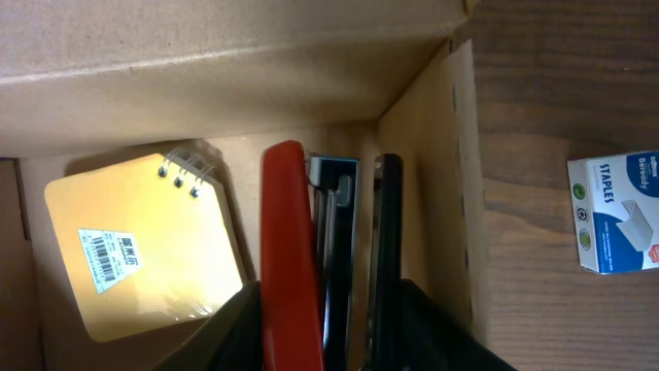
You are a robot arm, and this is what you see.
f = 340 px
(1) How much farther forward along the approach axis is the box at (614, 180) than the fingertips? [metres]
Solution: Close to 0.06 m.
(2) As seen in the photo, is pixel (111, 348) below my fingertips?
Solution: Yes.
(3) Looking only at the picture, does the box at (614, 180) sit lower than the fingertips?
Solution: No.
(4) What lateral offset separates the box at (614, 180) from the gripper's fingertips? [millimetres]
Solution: Estimate: 126 mm right.
